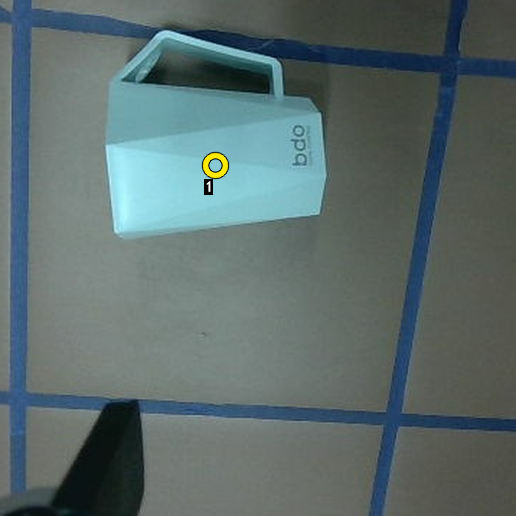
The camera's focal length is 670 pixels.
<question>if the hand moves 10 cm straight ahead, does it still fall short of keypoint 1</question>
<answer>yep</answer>
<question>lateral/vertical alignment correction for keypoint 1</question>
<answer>Shift it 4.9 cm to the left and 4.3 cm up.</answer>
